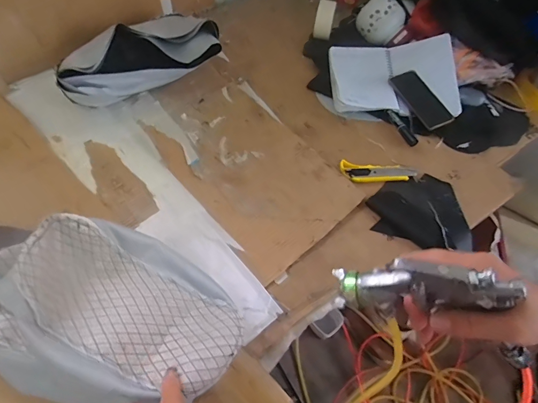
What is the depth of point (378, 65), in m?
0.813
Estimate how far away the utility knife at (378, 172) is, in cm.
74.2
